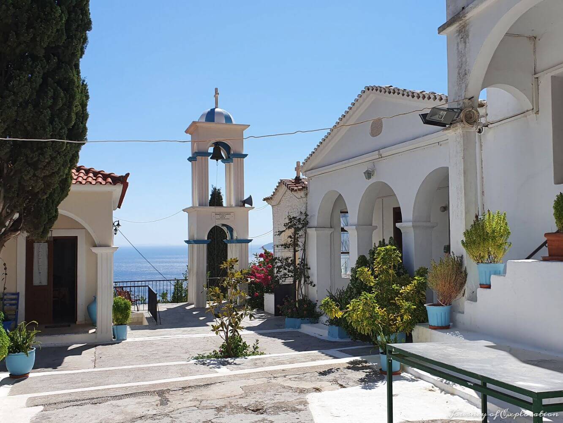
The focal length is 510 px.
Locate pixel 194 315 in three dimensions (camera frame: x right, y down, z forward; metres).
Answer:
(-2.75, 3.29, 16.11)

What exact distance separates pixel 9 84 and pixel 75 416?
5654 mm

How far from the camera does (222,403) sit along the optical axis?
6422 mm

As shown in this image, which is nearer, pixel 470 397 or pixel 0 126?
pixel 470 397

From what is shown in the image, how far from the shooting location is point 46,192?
30.6 feet

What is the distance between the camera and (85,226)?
11578 millimetres

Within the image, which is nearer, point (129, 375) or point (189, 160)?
point (129, 375)

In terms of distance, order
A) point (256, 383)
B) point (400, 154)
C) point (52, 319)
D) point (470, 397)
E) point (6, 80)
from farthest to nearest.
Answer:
point (52, 319), point (400, 154), point (6, 80), point (256, 383), point (470, 397)

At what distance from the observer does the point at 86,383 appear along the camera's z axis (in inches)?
302

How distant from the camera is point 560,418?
5.09 m

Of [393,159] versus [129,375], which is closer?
[129,375]

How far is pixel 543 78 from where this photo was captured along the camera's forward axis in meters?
8.02

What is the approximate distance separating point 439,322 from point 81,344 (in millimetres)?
7856

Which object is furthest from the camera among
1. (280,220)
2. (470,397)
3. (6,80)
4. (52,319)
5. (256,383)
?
(280,220)

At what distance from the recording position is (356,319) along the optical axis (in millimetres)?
8094

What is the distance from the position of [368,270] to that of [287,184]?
283 inches

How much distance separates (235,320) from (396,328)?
121 inches

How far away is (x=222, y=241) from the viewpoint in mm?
21328

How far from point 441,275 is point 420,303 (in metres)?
0.97

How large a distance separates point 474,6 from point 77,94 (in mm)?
7047

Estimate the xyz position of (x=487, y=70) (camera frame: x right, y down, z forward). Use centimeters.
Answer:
(325, -223, 801)

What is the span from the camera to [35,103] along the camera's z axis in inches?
351

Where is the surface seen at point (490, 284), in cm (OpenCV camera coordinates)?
(291, 101, 705)
